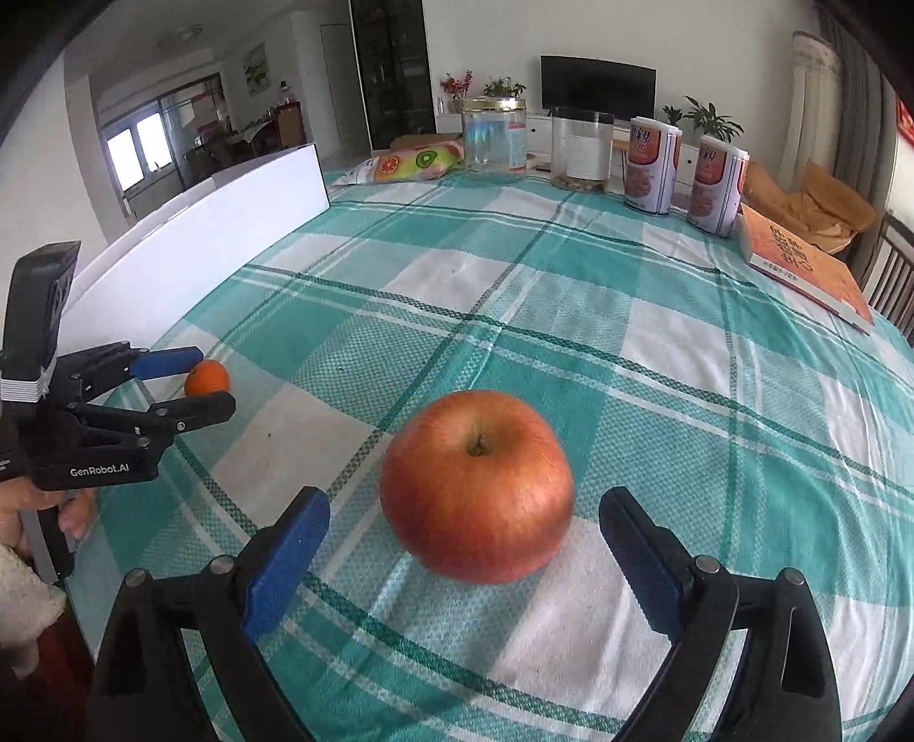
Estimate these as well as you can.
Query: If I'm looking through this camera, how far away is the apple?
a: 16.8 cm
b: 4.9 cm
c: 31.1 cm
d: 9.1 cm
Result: d
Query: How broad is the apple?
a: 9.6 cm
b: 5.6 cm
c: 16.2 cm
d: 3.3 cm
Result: b
